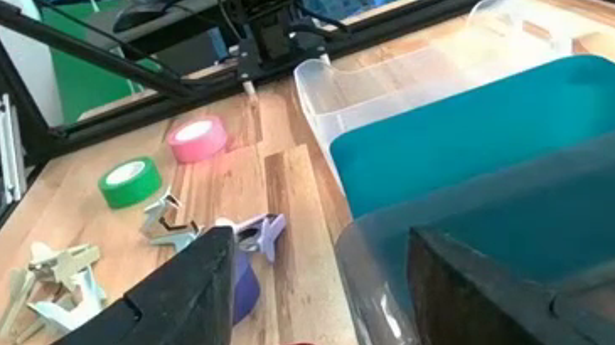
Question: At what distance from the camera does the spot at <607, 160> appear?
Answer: About 26.0 cm.

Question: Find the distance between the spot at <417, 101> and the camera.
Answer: About 53.9 cm.

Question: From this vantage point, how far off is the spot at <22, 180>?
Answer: About 67.6 cm.

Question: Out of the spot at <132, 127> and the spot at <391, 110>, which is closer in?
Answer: The spot at <391, 110>.

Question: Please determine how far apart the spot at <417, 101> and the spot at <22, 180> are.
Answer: About 49.7 cm.

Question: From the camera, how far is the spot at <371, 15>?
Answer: About 81.3 cm.

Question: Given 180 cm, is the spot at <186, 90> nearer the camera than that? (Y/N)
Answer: Y.

